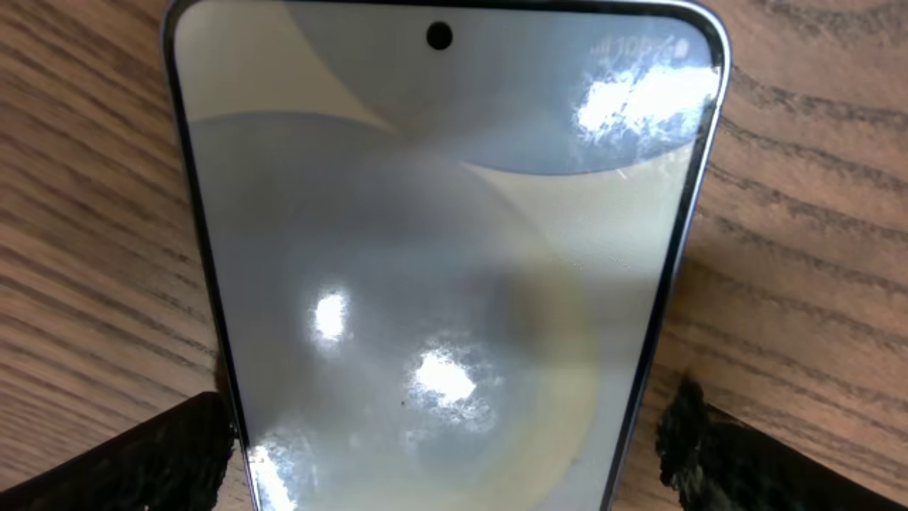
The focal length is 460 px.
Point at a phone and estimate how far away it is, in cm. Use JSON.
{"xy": [446, 149], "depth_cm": 6.9}
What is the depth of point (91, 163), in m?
0.077
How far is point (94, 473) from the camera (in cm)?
6.3
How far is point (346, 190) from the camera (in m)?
0.072
